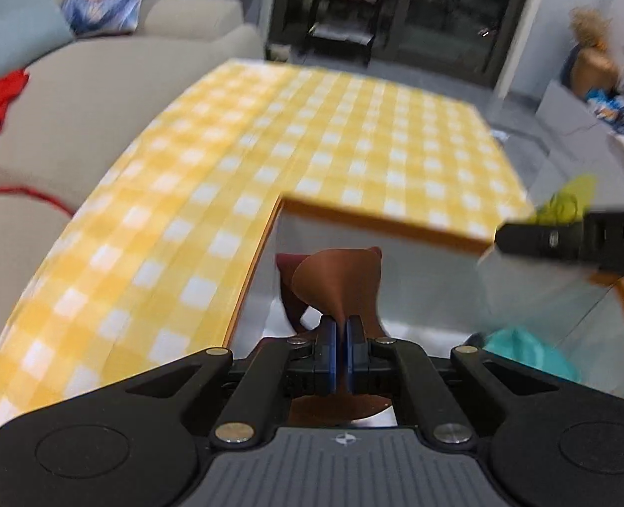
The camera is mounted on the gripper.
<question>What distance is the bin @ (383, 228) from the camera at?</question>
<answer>0.251 m</answer>
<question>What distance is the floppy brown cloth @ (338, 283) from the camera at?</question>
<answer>0.142 m</answer>
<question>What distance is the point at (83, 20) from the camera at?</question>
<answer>0.808 m</answer>
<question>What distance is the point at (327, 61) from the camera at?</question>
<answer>2.112 m</answer>
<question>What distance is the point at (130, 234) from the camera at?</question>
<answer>0.356 m</answer>
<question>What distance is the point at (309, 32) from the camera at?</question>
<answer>2.054 m</answer>
